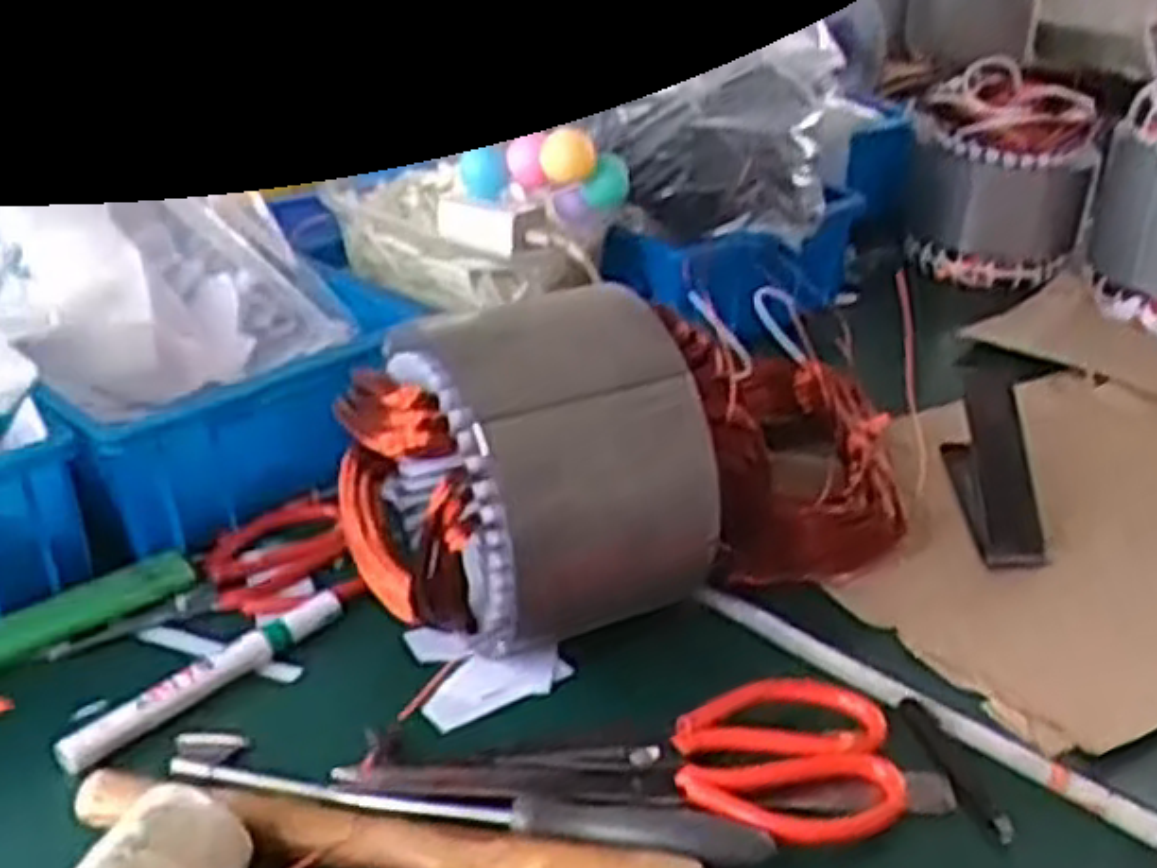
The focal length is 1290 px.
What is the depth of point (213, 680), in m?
0.581
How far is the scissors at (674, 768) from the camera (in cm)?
55.4
